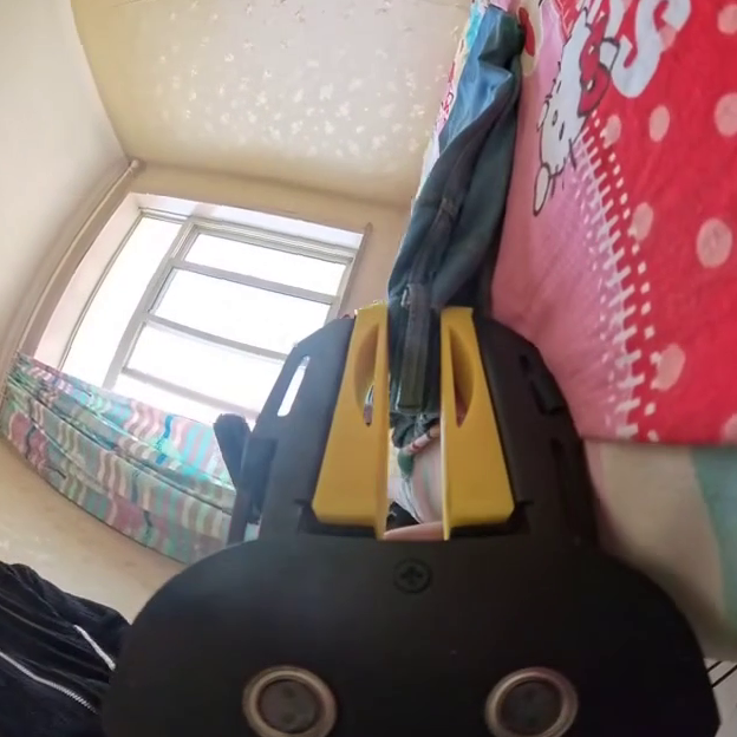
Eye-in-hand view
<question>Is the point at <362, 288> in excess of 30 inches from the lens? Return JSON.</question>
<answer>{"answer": true}</answer>
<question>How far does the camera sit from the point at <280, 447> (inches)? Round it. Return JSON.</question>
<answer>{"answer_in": 3}</answer>
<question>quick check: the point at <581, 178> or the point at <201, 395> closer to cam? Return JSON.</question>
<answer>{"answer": "point at <581, 178>"}</answer>
